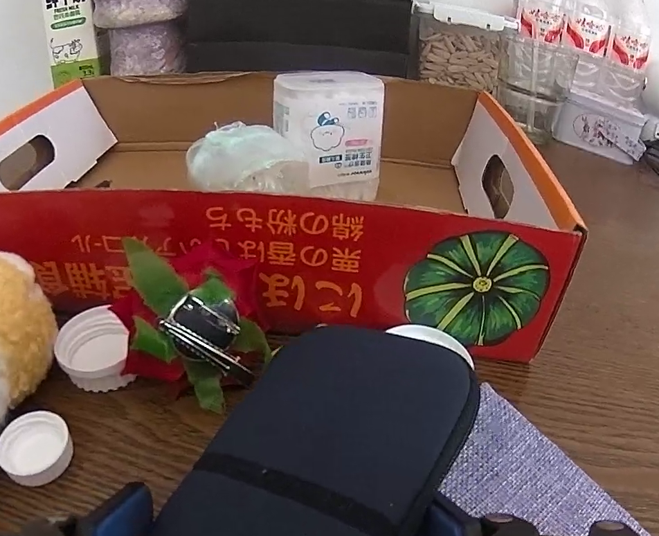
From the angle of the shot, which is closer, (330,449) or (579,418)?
(330,449)

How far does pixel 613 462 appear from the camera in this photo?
7.01 inches

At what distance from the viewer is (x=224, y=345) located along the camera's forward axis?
7.29 inches

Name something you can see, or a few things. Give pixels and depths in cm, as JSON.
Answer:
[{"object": "red flower clip", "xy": [194, 320], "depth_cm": 17.7}, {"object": "cotton swab pack", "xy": [326, 126], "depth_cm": 29.2}, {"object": "purple cloth", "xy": [520, 492], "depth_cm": 16.0}, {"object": "navy zip case", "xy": [333, 437], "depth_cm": 12.4}]

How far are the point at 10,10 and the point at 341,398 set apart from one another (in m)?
0.873

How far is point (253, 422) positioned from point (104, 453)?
3.03 inches

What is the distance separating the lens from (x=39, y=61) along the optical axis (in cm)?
70.2

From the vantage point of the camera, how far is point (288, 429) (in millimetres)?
127

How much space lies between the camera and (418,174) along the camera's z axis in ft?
1.279

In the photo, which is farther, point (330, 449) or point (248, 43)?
point (248, 43)

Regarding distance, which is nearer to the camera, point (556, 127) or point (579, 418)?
point (579, 418)

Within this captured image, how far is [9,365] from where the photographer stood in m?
0.157

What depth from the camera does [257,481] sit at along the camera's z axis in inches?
4.54

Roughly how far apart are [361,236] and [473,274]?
0.152 feet

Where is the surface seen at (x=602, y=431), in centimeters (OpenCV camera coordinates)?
(12.0, 6.4, 19.2)

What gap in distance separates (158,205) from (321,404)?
0.103m

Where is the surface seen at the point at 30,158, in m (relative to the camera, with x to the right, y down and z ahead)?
(-0.201, -0.084, 0.308)

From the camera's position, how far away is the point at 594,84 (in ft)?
1.846
